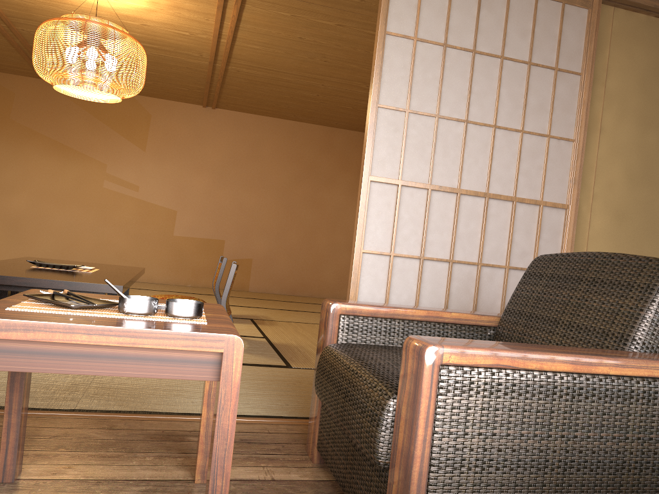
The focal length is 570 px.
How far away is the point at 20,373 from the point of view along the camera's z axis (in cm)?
148

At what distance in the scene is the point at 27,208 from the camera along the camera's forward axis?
7.36 metres

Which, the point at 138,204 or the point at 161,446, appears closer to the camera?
the point at 161,446

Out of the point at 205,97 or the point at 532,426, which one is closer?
the point at 532,426

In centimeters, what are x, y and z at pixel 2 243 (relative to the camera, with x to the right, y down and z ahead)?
(-419, -19, 731)

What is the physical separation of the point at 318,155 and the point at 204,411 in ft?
22.9

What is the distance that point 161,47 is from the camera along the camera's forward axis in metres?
5.60

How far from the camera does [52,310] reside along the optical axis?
1202 mm

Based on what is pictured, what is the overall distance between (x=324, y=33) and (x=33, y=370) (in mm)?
4275

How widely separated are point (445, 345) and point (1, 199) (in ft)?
25.1

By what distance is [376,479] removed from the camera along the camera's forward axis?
1.30 metres

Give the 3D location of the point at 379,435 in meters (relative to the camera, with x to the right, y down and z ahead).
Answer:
(0.11, 0.38, 1.23)

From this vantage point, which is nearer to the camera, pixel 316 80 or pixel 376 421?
pixel 376 421

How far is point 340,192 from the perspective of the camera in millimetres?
8387

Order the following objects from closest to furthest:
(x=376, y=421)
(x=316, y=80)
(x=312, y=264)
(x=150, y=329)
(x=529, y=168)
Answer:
(x=150, y=329) < (x=376, y=421) < (x=529, y=168) < (x=316, y=80) < (x=312, y=264)

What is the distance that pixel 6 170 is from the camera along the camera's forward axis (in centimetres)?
729

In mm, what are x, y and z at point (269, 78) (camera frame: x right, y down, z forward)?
(-658, -1966, 6243)

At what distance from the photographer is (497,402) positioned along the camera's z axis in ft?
3.78

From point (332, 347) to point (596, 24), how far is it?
1906 mm

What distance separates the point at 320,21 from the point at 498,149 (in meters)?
1.98

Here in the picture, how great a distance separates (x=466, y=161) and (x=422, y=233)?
1140mm

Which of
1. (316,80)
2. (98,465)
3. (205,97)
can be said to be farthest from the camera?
(205,97)

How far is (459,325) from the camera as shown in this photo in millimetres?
1958
